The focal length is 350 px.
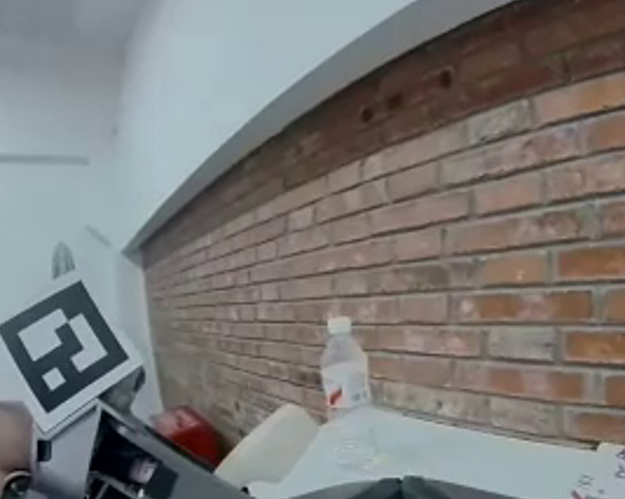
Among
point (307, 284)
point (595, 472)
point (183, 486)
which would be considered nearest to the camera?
point (183, 486)

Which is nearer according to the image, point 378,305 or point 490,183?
point 490,183

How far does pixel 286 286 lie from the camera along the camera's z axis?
0.99m

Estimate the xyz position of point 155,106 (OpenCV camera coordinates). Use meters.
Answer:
(-0.748, -0.673, 1.656)

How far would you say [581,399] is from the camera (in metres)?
0.37

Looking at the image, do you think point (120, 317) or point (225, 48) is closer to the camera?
point (225, 48)

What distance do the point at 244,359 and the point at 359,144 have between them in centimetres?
84.1

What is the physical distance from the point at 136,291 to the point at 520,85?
2724 millimetres

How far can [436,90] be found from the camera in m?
0.60

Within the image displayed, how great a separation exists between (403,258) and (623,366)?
1.372ft

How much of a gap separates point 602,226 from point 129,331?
9.322 ft

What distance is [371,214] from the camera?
2.387 ft

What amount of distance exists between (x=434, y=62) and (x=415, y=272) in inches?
15.60

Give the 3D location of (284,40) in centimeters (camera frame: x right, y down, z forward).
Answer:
(-7.5, -44.9, 74.5)

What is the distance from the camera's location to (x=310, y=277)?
2.949 ft

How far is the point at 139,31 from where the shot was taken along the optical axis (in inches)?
91.36

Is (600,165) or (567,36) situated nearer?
(600,165)

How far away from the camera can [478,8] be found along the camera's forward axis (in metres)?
0.47

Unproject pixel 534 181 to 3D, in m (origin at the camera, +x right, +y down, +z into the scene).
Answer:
(0.318, -0.111, 0.454)

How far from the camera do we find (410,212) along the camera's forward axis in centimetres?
64.3

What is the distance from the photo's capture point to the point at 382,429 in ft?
1.95

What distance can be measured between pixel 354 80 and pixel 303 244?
1.343 ft

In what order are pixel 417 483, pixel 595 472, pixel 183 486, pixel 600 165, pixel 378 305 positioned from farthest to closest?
pixel 378 305 → pixel 600 165 → pixel 595 472 → pixel 183 486 → pixel 417 483
